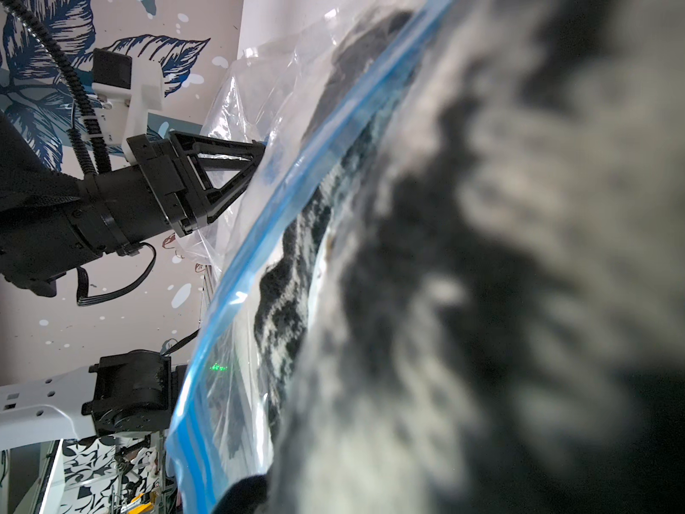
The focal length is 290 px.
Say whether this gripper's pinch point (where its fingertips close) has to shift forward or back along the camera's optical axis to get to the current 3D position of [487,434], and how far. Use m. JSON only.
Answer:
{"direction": "back", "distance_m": 0.046}

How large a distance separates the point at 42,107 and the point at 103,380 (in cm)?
41.2

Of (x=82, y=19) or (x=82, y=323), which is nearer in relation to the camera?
(x=82, y=19)

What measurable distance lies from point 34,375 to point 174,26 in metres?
0.683

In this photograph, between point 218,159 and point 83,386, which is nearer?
point 218,159

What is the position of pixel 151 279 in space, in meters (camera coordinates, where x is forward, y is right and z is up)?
(0.639, -0.411, -0.046)

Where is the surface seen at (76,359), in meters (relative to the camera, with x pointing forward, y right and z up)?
(0.633, -0.560, -0.201)

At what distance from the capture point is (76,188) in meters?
0.194

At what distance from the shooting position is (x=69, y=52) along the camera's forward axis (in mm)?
452

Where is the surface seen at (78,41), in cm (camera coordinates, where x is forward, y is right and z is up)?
(45.2, -40.1, 30.6)

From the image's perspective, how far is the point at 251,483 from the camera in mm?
74

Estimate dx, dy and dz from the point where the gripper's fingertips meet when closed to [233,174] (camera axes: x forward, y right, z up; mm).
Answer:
(163, -101, 118)

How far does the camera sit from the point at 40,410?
0.303 metres

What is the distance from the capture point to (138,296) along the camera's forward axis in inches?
25.16

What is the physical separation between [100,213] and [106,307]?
55.3cm

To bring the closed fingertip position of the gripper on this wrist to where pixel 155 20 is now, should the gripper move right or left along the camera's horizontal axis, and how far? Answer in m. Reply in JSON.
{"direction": "left", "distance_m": 0.309}

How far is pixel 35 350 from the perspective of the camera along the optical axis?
1.945ft

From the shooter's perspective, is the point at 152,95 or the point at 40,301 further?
the point at 40,301

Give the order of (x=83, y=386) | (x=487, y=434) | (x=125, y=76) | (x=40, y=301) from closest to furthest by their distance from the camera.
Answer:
(x=487, y=434)
(x=125, y=76)
(x=83, y=386)
(x=40, y=301)

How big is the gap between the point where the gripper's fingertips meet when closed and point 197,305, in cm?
70.7

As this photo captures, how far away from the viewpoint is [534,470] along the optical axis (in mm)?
44

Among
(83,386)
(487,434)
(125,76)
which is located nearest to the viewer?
(487,434)

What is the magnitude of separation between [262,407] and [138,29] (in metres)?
0.616

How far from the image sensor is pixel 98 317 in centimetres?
62.2

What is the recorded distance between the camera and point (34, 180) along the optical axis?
175mm

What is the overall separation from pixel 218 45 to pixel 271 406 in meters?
0.624
